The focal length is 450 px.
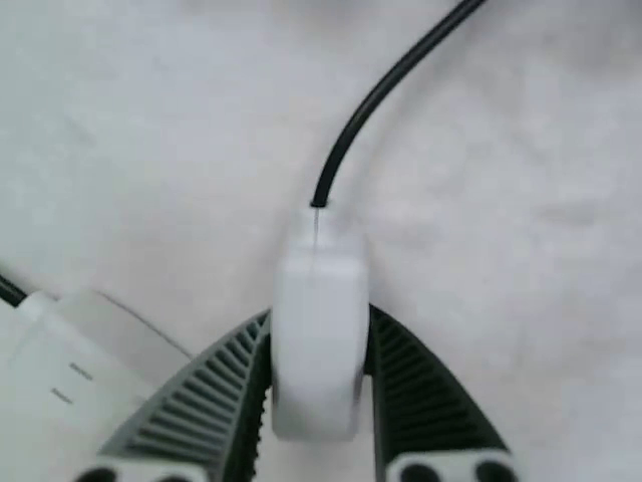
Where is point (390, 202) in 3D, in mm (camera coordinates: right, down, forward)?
(17, -9, 112)

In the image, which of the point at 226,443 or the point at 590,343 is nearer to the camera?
the point at 226,443

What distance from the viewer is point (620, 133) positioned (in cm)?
10.0

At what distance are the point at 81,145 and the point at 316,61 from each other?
0.209ft

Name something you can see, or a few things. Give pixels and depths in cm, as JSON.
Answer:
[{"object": "white plug", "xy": [318, 300], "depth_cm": 10.1}, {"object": "white outlet block", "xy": [71, 352], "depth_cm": 11.7}]

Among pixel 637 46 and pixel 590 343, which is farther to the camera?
pixel 590 343

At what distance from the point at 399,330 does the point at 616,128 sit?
0.066 m

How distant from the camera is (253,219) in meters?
0.118

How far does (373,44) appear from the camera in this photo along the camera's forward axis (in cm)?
9.9

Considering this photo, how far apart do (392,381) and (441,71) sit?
6.8 centimetres

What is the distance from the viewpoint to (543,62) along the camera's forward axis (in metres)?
0.096

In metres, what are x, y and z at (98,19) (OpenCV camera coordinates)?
(-0.051, -0.051, 0.104)

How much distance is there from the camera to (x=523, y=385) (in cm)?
12.9

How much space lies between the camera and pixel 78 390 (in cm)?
11.9

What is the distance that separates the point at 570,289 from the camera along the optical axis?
0.116m

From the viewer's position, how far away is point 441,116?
0.103 metres

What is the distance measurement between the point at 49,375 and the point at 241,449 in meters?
0.068
